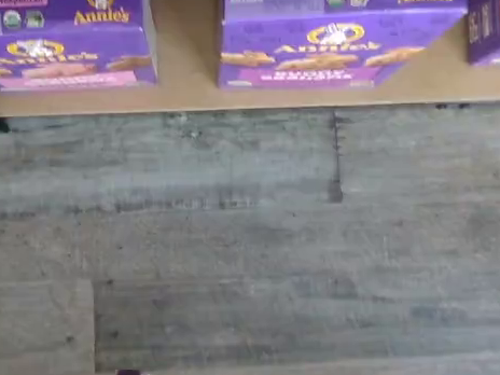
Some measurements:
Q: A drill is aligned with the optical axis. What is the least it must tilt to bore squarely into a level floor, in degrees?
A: 5
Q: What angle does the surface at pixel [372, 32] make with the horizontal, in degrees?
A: 85
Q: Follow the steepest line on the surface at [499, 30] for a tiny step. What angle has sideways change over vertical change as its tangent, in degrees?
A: 0
